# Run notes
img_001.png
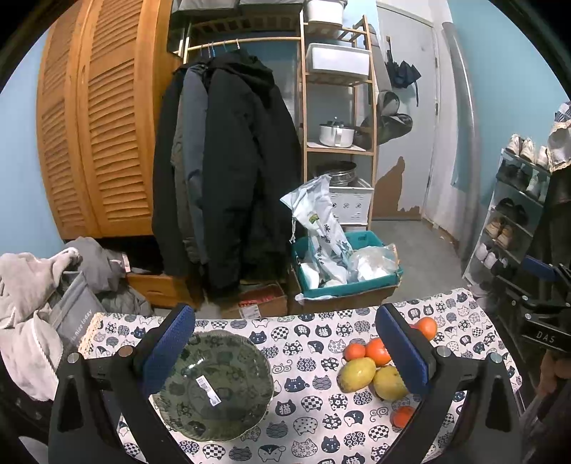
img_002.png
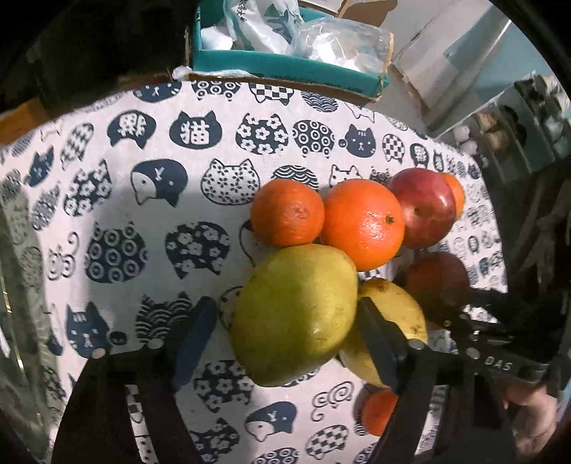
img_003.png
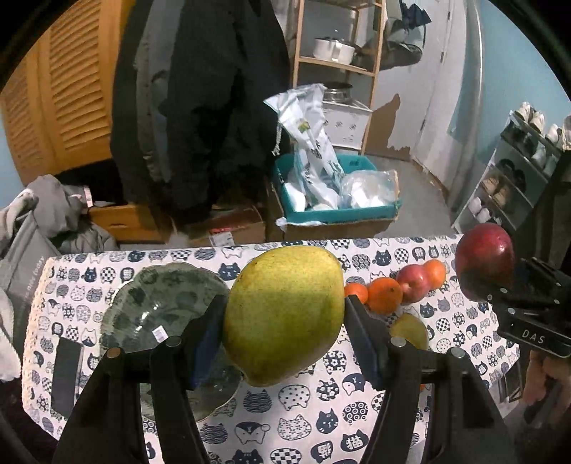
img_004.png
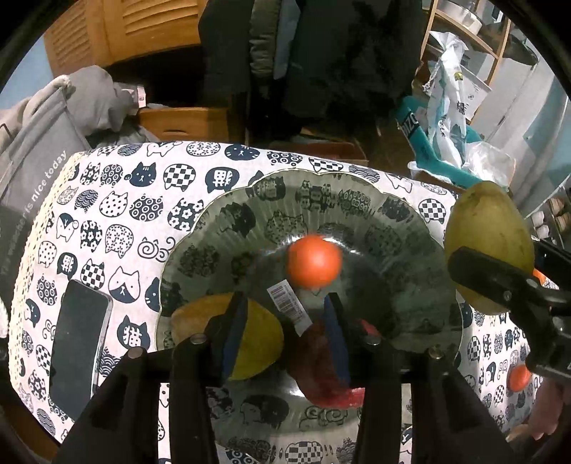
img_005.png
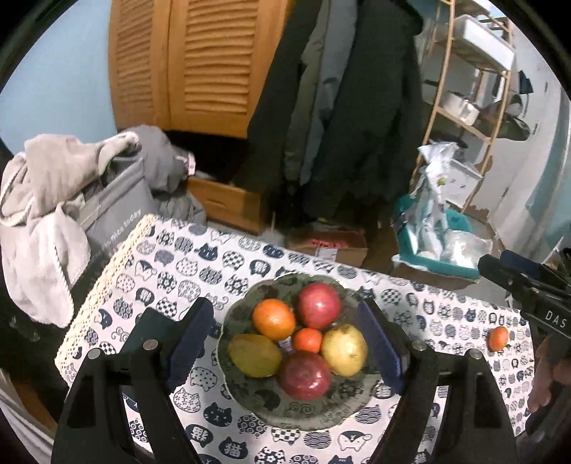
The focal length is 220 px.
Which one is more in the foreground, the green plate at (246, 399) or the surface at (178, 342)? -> The surface at (178, 342)
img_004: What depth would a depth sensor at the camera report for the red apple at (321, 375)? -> 4.5in
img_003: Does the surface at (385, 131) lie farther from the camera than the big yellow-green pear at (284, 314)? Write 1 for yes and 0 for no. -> 1
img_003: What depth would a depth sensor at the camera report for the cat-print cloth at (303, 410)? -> 8.7in
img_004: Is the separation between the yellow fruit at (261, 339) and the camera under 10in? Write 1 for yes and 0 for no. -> 1
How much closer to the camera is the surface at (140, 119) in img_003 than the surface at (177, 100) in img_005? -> 7.4in
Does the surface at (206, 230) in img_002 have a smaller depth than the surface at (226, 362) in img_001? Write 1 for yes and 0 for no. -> 1
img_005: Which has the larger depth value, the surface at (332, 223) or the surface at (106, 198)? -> The surface at (332, 223)
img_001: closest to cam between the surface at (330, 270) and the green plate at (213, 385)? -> The green plate at (213, 385)
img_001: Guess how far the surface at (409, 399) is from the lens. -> 12.0in
